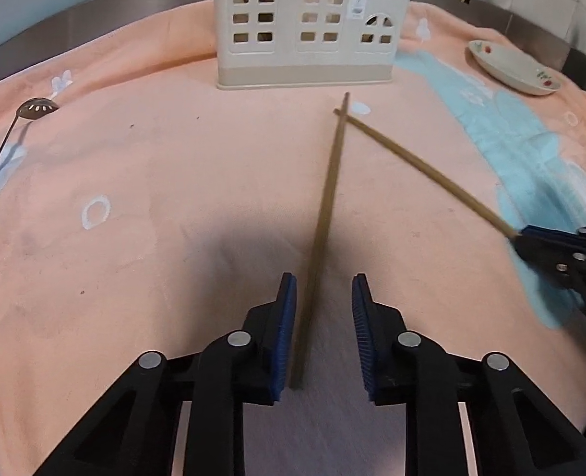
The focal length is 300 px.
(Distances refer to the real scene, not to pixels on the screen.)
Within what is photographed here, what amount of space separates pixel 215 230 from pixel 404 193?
0.399 ft

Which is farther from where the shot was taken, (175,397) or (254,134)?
(254,134)

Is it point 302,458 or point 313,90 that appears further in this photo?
point 313,90

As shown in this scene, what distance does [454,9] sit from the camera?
353 millimetres

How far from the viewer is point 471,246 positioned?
0.16 m

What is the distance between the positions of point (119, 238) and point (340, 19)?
0.825 feet

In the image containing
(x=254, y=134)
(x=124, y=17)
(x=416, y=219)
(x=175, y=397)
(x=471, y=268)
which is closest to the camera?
(x=175, y=397)

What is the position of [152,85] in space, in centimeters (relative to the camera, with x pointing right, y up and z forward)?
(-15.6, 15.8, 26.2)

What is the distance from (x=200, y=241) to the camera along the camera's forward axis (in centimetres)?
15.8

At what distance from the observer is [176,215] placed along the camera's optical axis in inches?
6.60

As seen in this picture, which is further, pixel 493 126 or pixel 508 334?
pixel 493 126

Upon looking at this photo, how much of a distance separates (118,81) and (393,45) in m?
0.31

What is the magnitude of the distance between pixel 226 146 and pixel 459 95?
279mm

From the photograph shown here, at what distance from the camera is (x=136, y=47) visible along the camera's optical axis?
0.26 meters

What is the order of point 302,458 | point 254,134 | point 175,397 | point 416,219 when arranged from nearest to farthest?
1. point 175,397
2. point 302,458
3. point 416,219
4. point 254,134

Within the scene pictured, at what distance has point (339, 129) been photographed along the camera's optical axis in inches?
8.64

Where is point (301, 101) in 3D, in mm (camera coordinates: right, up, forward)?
(6, 122, 245)

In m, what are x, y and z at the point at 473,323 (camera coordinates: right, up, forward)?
(0.094, -0.048, 0.132)

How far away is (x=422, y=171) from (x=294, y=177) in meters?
0.09

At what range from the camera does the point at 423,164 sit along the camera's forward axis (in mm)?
197

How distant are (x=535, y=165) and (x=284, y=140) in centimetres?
24.3

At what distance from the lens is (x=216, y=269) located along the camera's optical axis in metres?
0.15

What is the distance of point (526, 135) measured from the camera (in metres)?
0.24
